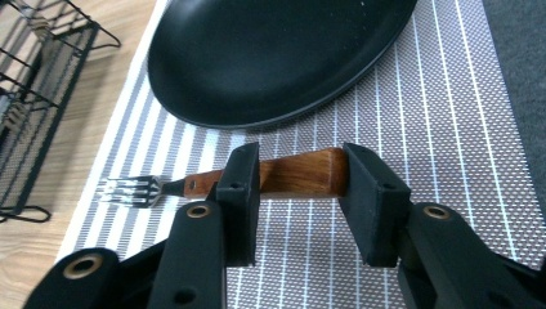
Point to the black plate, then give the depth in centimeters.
(277, 58), 21 centimeters
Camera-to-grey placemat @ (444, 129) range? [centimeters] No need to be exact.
15
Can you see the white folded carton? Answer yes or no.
no
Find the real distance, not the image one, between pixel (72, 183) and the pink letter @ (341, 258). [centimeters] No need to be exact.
not in frame
